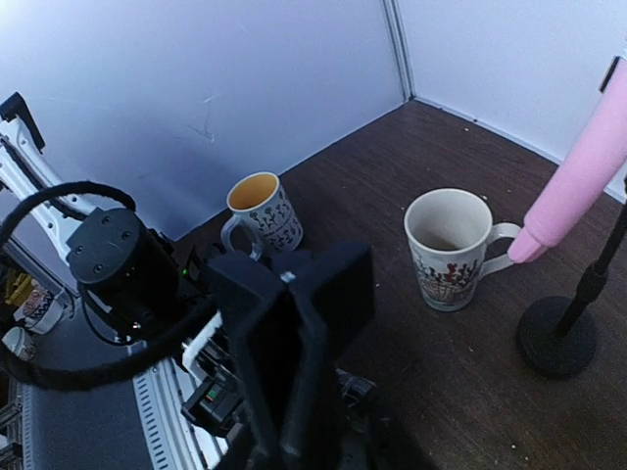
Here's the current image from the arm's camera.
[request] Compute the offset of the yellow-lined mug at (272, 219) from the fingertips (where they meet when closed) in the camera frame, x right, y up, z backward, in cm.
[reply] (-7.0, 7.4, -39.9)
